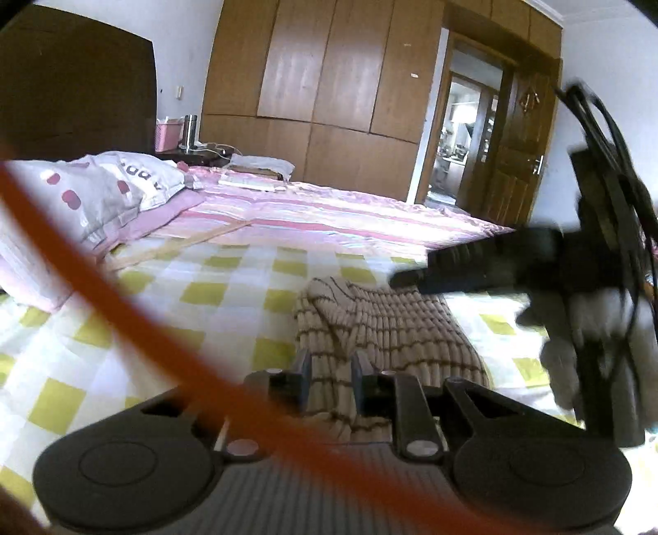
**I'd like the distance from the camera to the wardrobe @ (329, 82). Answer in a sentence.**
The wardrobe @ (329, 82) is at a depth of 183.8 cm.

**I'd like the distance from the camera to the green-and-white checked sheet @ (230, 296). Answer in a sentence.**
The green-and-white checked sheet @ (230, 296) is at a depth of 38.0 cm.

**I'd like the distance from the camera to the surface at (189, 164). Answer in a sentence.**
The surface at (189, 164) is at a depth of 120.2 cm.

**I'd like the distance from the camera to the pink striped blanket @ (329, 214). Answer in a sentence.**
The pink striped blanket @ (329, 214) is at a depth of 84.9 cm.

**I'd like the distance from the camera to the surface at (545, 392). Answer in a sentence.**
The surface at (545, 392) is at a depth of 31.0 cm.

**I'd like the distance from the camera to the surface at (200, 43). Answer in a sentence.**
The surface at (200, 43) is at a depth of 142.8 cm.

